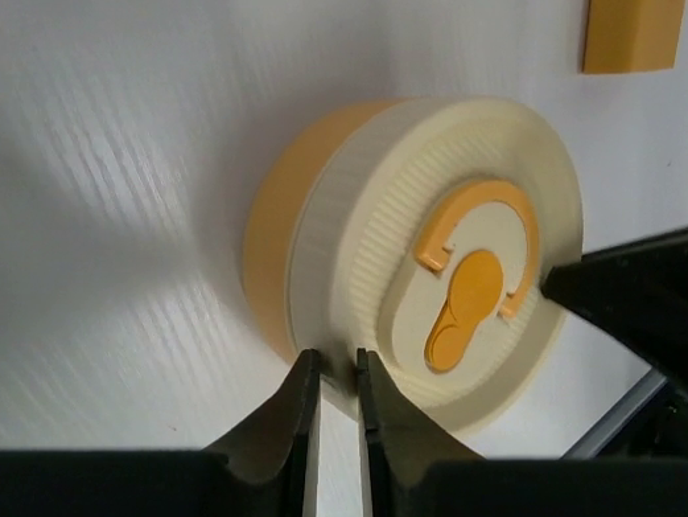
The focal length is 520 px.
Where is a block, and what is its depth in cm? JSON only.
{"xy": [635, 23], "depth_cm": 24.6}
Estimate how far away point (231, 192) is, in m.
0.178
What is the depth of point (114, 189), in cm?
15.5
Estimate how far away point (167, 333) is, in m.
0.179
